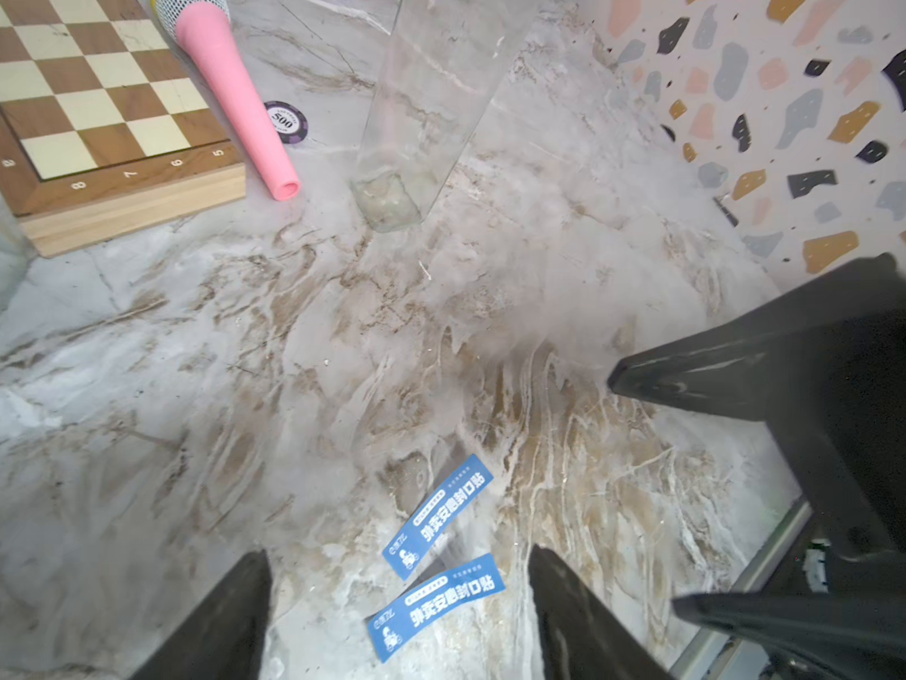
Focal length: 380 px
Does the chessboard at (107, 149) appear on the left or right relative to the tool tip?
Left

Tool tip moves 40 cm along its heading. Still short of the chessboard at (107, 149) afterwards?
No

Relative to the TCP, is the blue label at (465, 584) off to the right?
Yes

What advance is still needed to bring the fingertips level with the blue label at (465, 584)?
About 7.4 cm

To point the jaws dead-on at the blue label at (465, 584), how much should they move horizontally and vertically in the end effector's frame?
Right: 3.7 cm and down: 11.7 cm

